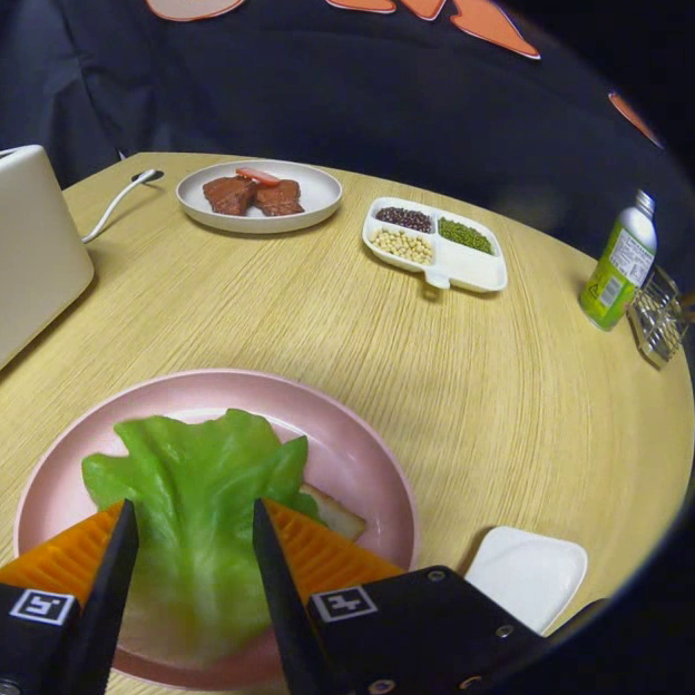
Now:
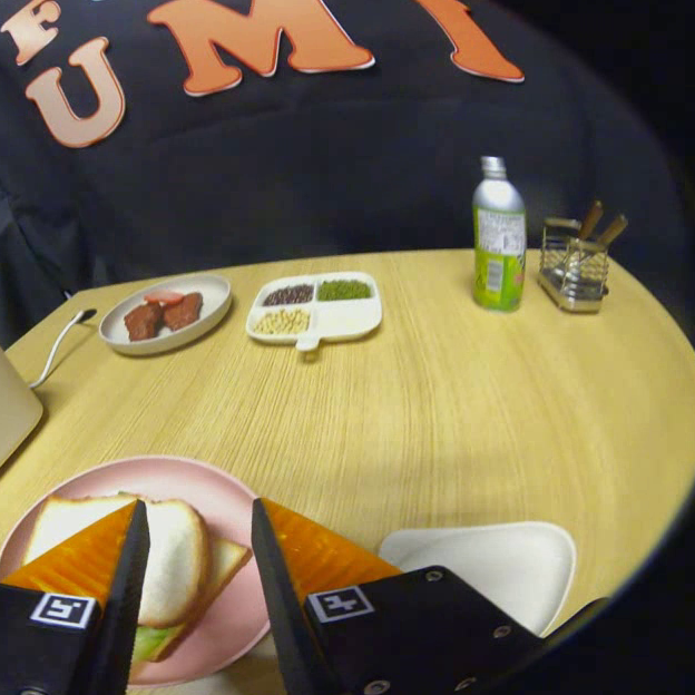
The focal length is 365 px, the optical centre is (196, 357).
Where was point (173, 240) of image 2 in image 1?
[264, 125]
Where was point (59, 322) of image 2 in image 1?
[116, 179]
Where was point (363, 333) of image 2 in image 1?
[488, 290]
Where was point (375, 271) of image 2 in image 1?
[492, 228]
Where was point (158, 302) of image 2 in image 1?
[251, 178]
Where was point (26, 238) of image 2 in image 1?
[90, 96]
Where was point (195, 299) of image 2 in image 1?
[293, 187]
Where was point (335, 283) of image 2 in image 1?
[454, 224]
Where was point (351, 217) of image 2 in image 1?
[470, 165]
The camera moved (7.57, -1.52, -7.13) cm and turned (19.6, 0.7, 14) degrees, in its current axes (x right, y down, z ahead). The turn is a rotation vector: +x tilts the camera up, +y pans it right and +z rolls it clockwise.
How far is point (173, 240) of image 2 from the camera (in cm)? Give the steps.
In image 1: (264, 125)
Lens distortion: too large to triangulate
Estimated depth ≈ 80.7 cm
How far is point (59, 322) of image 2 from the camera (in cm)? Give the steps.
In image 1: (116, 179)
Lens distortion: too large to triangulate
Estimated depth ≈ 68.7 cm
